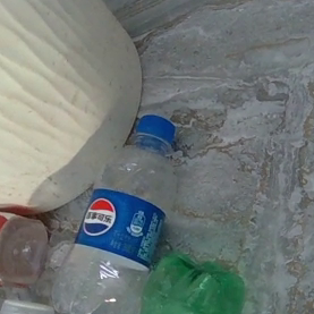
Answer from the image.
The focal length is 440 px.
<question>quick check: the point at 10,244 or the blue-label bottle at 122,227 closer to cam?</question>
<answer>The blue-label bottle at 122,227 is nearer the lens.</answer>
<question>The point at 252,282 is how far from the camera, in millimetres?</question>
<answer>Roughly 301 mm from the viewpoint.</answer>
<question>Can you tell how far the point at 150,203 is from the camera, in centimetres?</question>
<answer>I'd estimate 31.1 cm.</answer>
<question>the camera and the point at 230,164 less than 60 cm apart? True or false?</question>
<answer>True.</answer>
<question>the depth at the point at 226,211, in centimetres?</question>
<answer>Estimated at 32.7 cm.</answer>
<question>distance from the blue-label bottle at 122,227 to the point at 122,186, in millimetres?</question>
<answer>Best guess: 31 mm.</answer>
